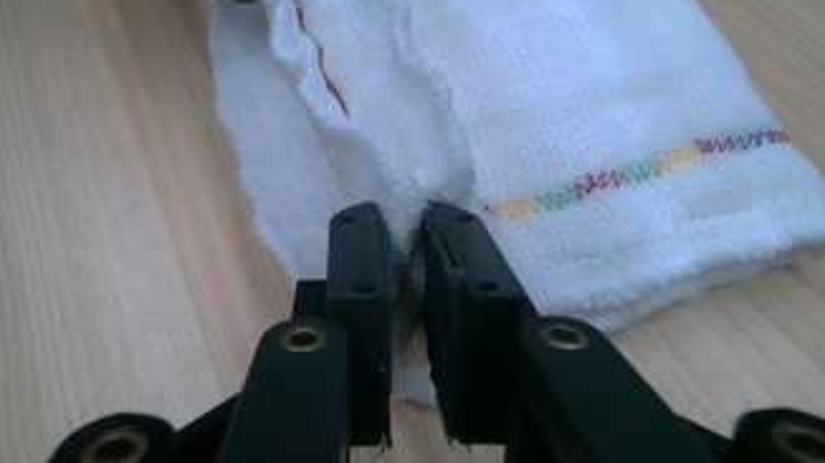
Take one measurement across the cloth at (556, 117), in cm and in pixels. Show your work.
Actual size ≈ 13.7 cm
Endpoints: (221, 117), (773, 117)
Size in the image = 773 - 221 = 552 px
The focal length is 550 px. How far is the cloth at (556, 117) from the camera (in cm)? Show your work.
Distance from the camera = focal length * actual size / size in the image = 550 * 13.7 / 552 = 13.7 cm
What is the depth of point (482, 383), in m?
0.07
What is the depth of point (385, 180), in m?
0.10
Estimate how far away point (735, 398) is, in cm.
12.9
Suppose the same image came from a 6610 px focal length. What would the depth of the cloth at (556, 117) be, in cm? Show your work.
Distance from the camera = focal length * actual size / size in the image = 6610 * 13.7 / 552 = 164.1 cm
